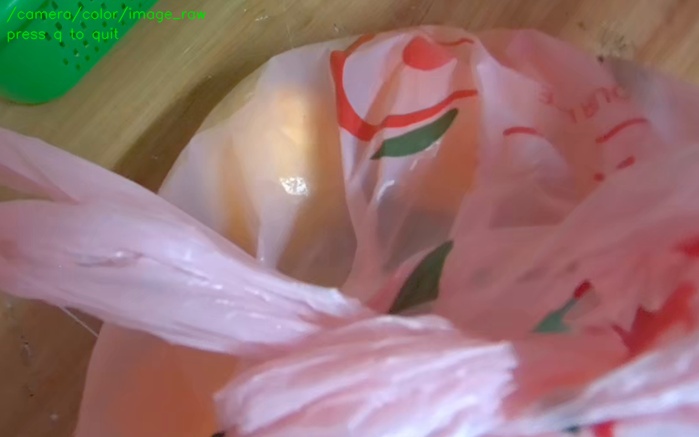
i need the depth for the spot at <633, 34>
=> The estimated depth of the spot at <633, 34> from the camera is 0.299 m.
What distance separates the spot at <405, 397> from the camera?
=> The distance from the camera to the spot at <405, 397> comes out to 0.082 m.
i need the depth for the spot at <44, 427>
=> The estimated depth of the spot at <44, 427> from the camera is 0.195 m.
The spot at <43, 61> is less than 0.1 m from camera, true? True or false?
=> false
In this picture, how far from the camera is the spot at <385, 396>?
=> The distance from the camera to the spot at <385, 396> comes out to 0.082 m.
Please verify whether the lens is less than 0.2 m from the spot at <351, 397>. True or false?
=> true
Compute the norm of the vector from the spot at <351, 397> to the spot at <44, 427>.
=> The distance separating the spot at <351, 397> and the spot at <44, 427> is roughly 0.202 m.
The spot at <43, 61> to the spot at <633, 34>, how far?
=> The straight-line distance between the spot at <43, 61> and the spot at <633, 34> is 0.344 m.
